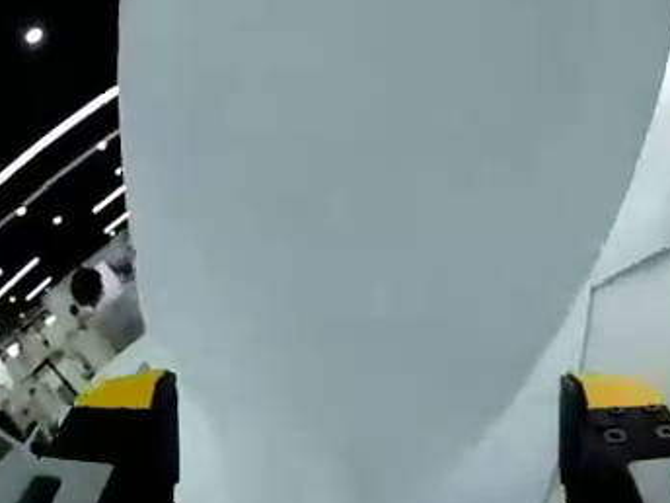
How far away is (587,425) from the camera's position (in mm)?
73

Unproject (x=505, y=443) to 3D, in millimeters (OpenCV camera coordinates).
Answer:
(56, 67, 121)

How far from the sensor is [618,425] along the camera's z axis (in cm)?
6.9

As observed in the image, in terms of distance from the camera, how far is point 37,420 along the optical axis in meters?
2.38

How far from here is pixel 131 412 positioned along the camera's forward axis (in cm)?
8.7

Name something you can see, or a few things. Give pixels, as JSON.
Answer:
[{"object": "paper", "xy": [402, 207]}]

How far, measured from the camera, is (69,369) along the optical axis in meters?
3.46

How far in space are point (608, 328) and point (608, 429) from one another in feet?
0.24

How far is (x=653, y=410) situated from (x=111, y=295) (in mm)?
2463

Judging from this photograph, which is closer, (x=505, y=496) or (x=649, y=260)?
(x=505, y=496)

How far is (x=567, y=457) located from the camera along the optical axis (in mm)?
74

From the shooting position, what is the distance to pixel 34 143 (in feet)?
10.53

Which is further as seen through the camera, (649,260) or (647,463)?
(649,260)

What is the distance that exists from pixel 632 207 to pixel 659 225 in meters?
0.03

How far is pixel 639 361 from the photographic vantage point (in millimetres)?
105

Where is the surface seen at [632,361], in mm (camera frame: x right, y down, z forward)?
(97, 41, 107)

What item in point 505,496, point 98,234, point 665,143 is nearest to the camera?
point 505,496

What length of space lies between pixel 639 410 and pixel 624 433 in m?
0.01
